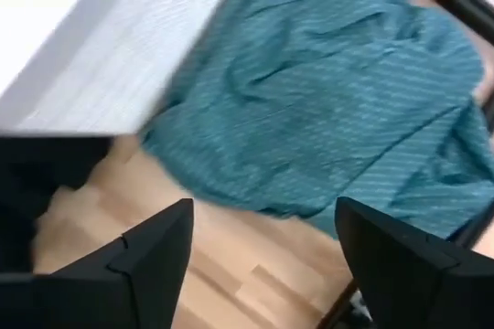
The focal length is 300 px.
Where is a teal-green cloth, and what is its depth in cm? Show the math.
Location: (321, 110)
Opposite edges: (158, 116), (483, 119)
Span in pixels = √((483 − 158)² + (119 − 116)²) = 325 px
Physical span ≈ 33.4 cm
Depth = focal length × physical span ÷ span in pixels = 300 × 33.4 ÷ 325 = 30.8 cm
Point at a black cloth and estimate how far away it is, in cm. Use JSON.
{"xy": [10, 170], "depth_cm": 26.4}
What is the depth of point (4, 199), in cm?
26.4
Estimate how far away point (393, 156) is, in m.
0.292
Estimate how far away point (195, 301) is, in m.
0.326
